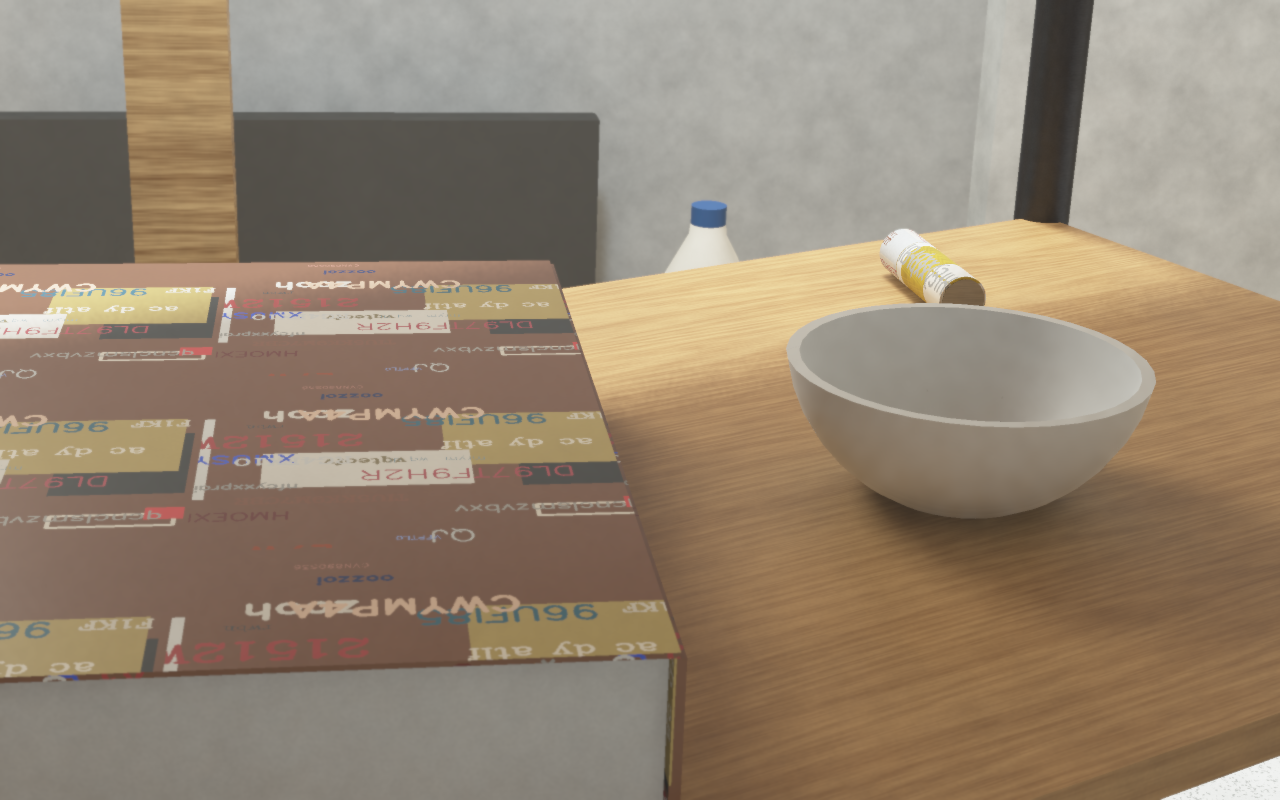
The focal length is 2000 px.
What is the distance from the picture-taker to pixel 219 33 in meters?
2.25

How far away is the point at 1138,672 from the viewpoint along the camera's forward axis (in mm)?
380

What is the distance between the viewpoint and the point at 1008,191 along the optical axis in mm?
2301

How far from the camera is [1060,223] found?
67.9 cm

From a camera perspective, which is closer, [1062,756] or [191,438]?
[1062,756]

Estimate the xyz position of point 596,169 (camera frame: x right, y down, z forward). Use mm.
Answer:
(-65, -343, 2971)

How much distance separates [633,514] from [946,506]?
10.3cm

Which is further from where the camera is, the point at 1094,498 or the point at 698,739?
the point at 1094,498

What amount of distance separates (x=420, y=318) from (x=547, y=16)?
2692 millimetres

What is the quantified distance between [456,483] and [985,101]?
6.609ft

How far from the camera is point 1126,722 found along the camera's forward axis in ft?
1.19

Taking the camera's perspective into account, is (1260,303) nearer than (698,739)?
No

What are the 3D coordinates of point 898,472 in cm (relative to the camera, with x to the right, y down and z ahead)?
(5.5, 1.6, 42.8)

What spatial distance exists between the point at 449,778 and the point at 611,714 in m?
0.03

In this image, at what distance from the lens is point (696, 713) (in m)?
0.36

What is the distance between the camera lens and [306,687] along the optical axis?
0.995ft

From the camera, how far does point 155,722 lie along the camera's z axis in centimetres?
30.2
